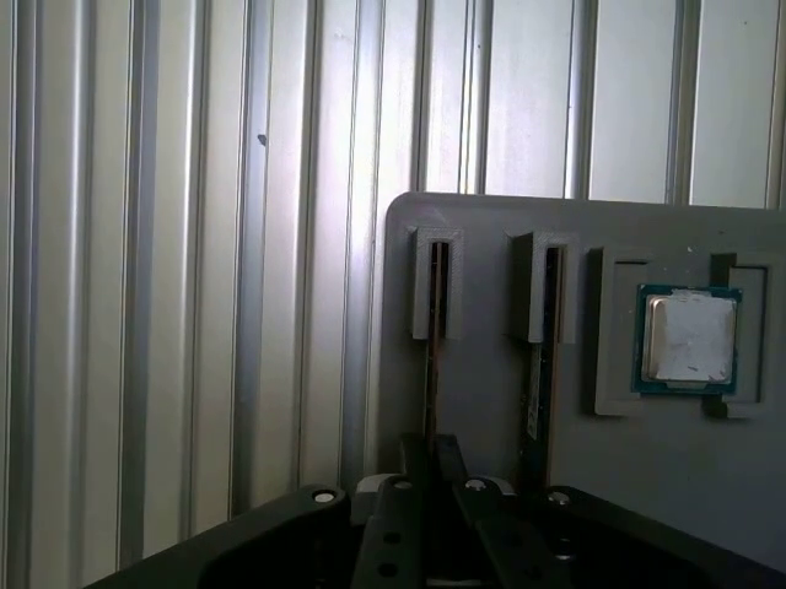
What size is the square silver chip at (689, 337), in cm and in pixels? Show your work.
Real size ~ 3.2 cm
Endpoints: (686, 384), (693, 291)
Size in pixels = sqrt((693 - 686)**2 + (384 - 291)**2) = 93 px
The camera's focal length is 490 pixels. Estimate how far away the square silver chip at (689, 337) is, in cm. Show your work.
Distance = focal length * real size / size in pixels = 490 * 3.2 / 93 = 16.9 cm
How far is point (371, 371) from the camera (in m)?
0.18
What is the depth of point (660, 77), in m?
0.18
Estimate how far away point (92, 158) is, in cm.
17.1
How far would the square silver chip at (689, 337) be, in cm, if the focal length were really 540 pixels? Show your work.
Distance = focal length * real size / size in pixels = 540 * 3.2 / 93 = 18.6 cm
